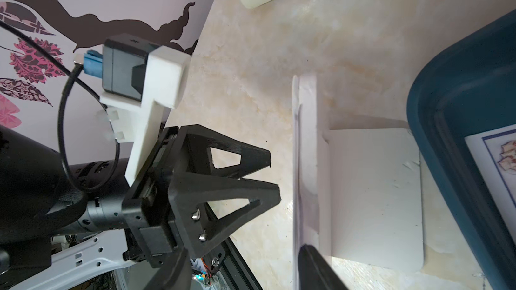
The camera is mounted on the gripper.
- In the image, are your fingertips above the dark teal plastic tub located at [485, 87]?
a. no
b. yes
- a
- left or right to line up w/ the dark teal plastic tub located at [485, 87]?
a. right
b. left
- a
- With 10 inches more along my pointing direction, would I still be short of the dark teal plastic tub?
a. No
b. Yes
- a
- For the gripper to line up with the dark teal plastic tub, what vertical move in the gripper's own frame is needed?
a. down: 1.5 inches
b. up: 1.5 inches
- b
